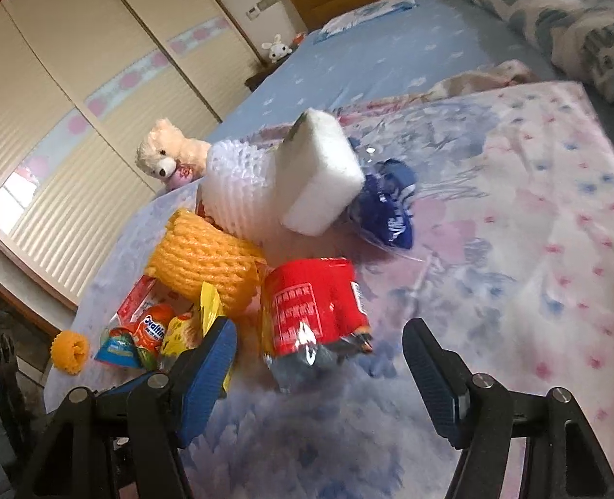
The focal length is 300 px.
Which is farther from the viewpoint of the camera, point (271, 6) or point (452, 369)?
point (271, 6)

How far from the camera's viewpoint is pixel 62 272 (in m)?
1.076

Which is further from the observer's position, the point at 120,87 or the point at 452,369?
the point at 120,87

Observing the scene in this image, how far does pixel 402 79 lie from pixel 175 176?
53.4 cm

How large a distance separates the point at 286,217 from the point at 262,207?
0.109ft

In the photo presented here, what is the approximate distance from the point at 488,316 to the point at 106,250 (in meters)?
1.603

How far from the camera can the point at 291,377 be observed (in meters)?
0.152

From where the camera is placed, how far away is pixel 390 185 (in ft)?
0.528

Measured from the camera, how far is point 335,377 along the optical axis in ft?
0.488

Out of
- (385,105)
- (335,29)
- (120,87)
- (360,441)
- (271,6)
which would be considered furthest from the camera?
(271,6)

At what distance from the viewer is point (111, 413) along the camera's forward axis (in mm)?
63

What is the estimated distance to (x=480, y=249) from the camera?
0.147m

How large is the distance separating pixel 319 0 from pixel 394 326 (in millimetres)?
2338

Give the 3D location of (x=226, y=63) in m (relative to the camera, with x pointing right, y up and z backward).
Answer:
(-0.644, 1.445, -1.949)

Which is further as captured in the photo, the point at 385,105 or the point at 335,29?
the point at 335,29

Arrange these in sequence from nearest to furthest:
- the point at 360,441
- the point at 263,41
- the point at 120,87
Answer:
the point at 360,441 → the point at 120,87 → the point at 263,41

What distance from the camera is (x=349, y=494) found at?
10.1 cm

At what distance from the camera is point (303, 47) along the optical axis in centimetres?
157.3

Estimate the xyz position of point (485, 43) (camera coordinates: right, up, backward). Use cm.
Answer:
(42.8, 49.6, -49.3)

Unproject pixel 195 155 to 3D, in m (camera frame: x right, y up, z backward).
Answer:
(-0.242, 0.201, -0.589)

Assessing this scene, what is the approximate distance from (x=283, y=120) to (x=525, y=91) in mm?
639

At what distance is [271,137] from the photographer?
24.92 inches

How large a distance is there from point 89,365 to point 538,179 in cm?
54.0
